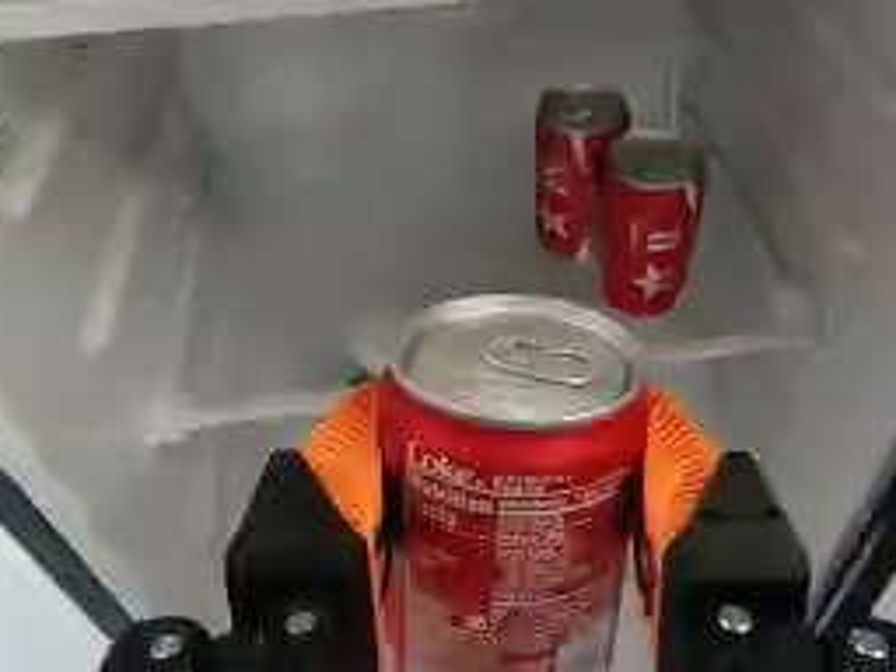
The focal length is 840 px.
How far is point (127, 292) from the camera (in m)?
0.441
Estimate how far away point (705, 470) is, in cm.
16.4
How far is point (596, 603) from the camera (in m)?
0.184
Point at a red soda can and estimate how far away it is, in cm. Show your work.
Location: (575, 120)
Edge pixels: (582, 89), (582, 246)
Span in pixels = 246 - 89 = 157 px
Physical span ≈ 9.6 cm
Depth = focal length · physical span / span in pixels = 840 · 9.6 / 157 = 51.4 cm
